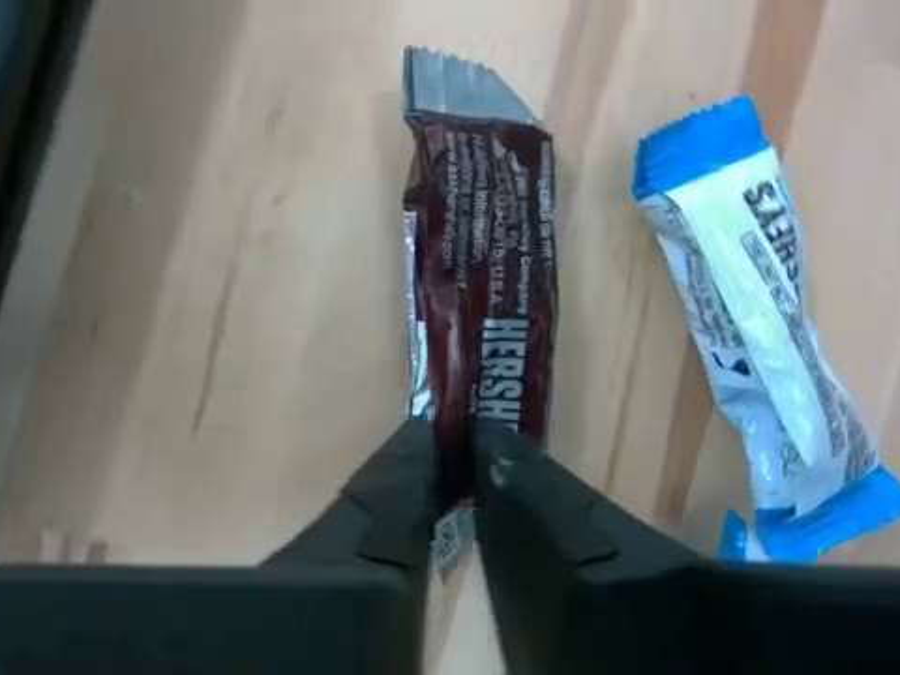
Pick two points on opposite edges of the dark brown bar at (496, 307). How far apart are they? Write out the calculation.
Physical span ≈ 2.6 cm
Opposite edges: (407, 309), (555, 306)
Apparent span = sqrt((555 - 407)^2 + (309 - 306)^2) = 148 px
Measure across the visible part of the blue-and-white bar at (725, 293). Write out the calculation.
Physical span ≈ 8.8 cm
Opposite edges: (658, 130), (830, 548)
Apparent span = sqrt((830 - 658)^2 + (548 - 130)^2) = 452 px
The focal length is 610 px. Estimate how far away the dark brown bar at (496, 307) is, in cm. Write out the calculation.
Depth = focal length * physical span / apparent span = 610 * 2.6 / 148 = 10.7 cm
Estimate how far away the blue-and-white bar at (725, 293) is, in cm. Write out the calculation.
Depth = focal length * physical span / apparent span = 610 * 8.8 / 452 = 11.9 cm
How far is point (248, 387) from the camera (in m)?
0.112
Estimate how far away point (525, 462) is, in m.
0.085
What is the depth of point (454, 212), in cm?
10.6
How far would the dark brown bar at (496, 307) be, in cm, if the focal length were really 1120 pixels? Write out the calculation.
Depth = focal length * physical span / apparent span = 1120 * 2.6 / 148 = 19.7 cm
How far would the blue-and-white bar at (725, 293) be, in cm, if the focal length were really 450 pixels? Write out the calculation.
Depth = focal length * physical span / apparent span = 450 * 8.8 / 452 = 8.8 cm
